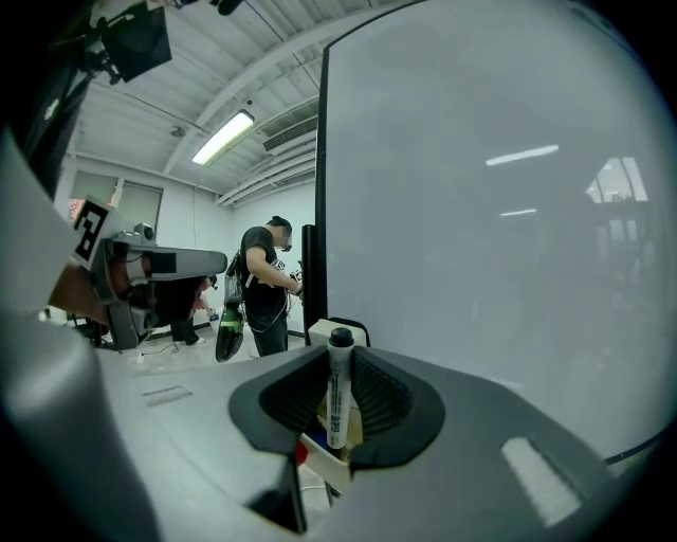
[request] Pixel column 455, row 287 is less than 20 centimetres from camera, true?
[reply] yes
[request] camera to pixel column 345, row 353 distance pls
[reply] About 10.0 centimetres.
[request] Camera-to-pixel column 361, row 396 range?
[reply] It's 8.8 centimetres away.
[request] Going by depth from the camera, is pixel column 260, row 186 the nearer one relative to pixel column 216, row 213?
[reply] yes
